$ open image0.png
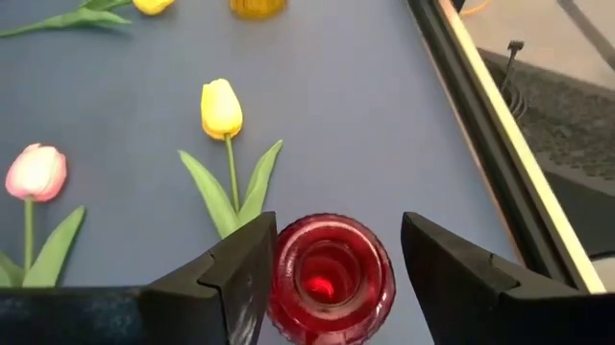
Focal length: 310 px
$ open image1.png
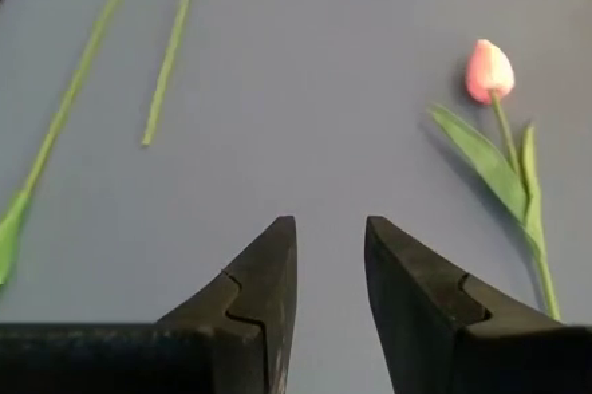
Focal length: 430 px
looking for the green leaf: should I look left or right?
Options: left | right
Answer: right
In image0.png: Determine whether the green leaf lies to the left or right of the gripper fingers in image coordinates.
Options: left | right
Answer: left
